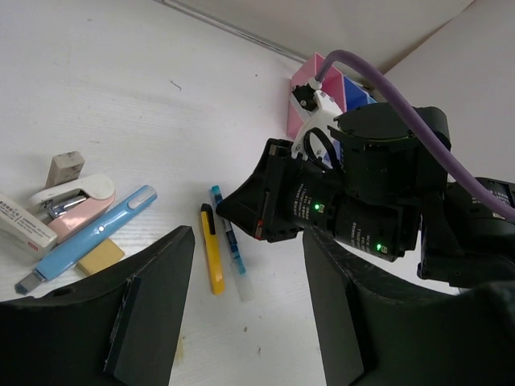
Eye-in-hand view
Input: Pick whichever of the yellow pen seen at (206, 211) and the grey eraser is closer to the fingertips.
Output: The grey eraser.
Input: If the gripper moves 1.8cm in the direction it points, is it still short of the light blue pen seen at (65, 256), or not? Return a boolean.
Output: True
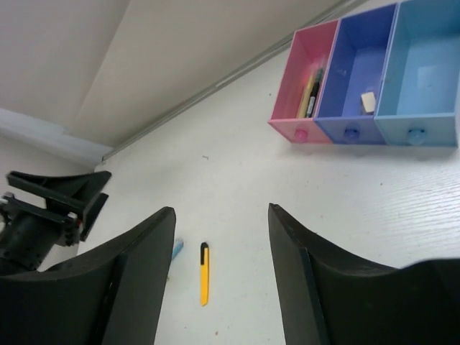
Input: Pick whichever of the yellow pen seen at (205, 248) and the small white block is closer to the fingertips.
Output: The small white block.
